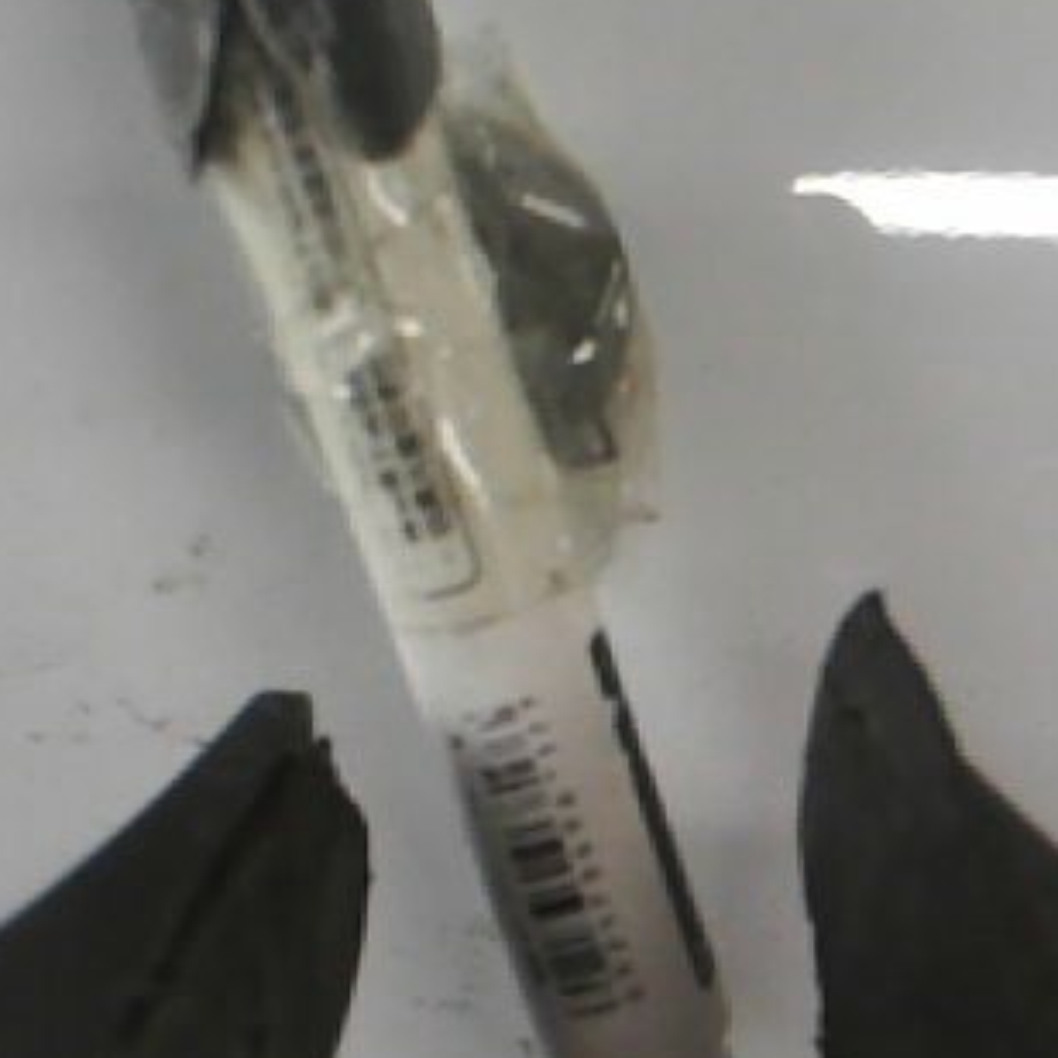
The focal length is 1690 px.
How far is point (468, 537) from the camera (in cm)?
11.6
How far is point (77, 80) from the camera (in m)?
0.139
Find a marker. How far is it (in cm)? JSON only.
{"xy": [427, 245], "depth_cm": 11.4}
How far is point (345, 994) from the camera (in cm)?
11.5
